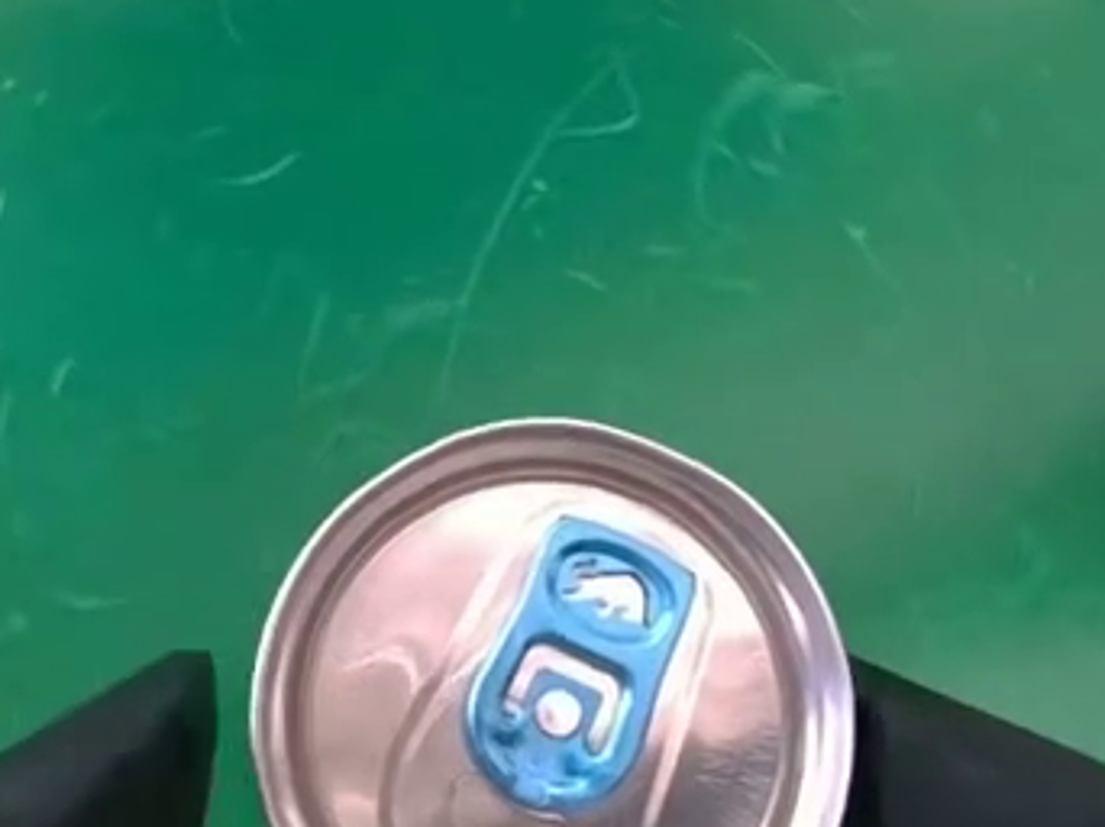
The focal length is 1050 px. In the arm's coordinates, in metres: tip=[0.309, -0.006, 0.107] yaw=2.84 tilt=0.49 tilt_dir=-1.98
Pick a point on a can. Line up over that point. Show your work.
Can: at (554, 722)
Going straight down, the gripper lands at: (538, 715)
Gap right in the image ≈ -0.001 m
Gap up in the image ≈ 0.000 m
Image right, in the arm's axes = (cos(yaw), sin(yaw)) = (cos(2.84), sin(2.84)) = (-0.955, 0.297)
Image up, in the arm's axes = (-sin(yaw), cos(yaw)) = (-0.297, -0.955)
Move = gap right × image right + gap up × image up = -0.001 × (-0.955, 0.297) + 0.000 × (-0.297, -0.955) = (0.001, 0.000) m
New position = tip + move = (0.309, -0.006) + (0.001, 0.000) = (0.310, -0.006) m
Distance to move = √(0.001² + 0.000²) = 0.001 m
Lined up to begin with (within 0.02 m)? 0.001 < 0.02, so yes
